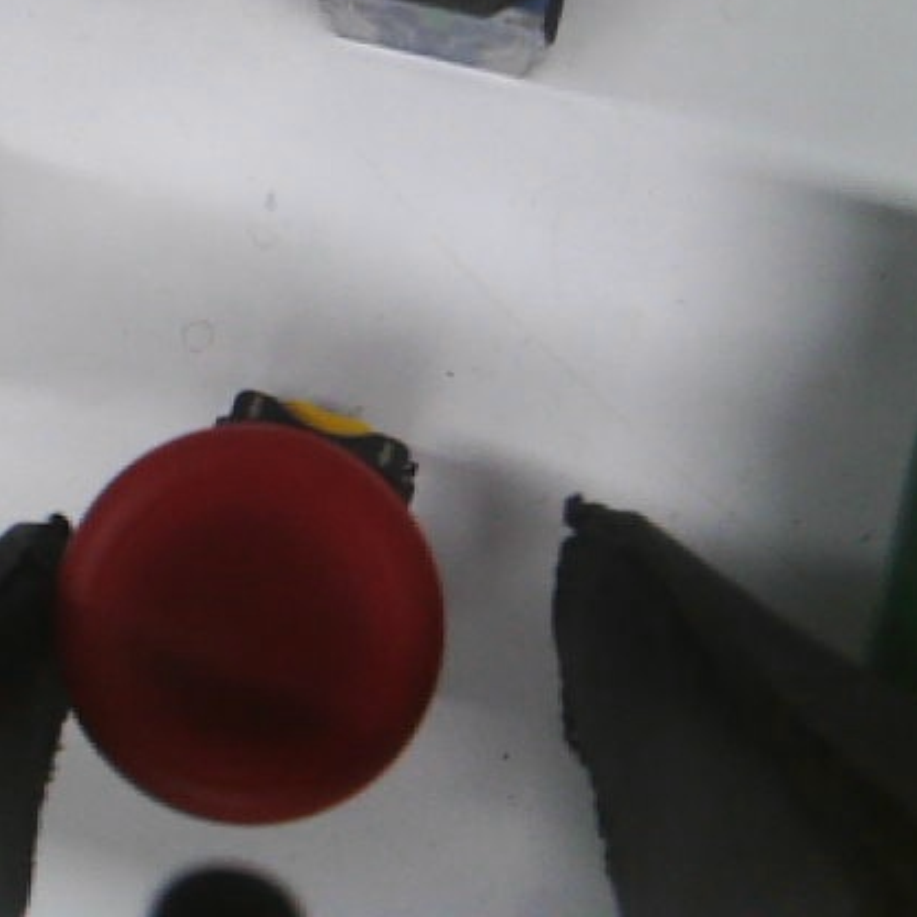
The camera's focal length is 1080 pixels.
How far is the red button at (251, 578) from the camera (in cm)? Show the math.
Real span ≈ 3.8 cm
Edge pixels: (251, 424), (251, 823)
Span in pixels = 823 - 424 = 399 px
Distance from the camera = focal length · real span / span in pixels = 1080 · 3.8 / 399 = 10.3 cm
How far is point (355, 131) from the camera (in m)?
0.184
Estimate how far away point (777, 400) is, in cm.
17.6
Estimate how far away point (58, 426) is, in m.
0.184
